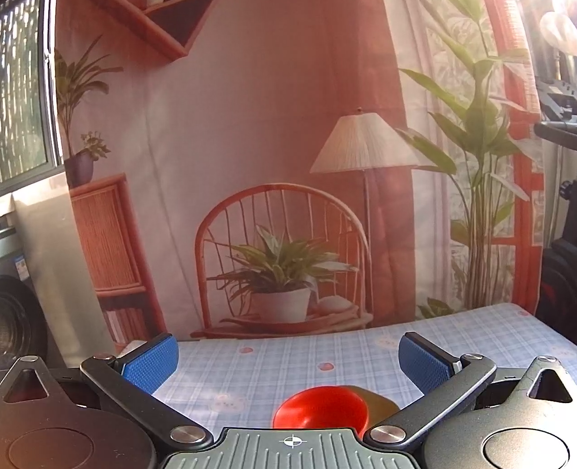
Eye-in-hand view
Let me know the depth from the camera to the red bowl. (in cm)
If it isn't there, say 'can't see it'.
roughly 41.3 cm

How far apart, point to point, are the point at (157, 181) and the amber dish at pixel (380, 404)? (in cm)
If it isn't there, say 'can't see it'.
roughly 64.8 cm

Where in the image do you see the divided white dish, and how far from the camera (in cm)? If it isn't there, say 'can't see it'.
can't see it

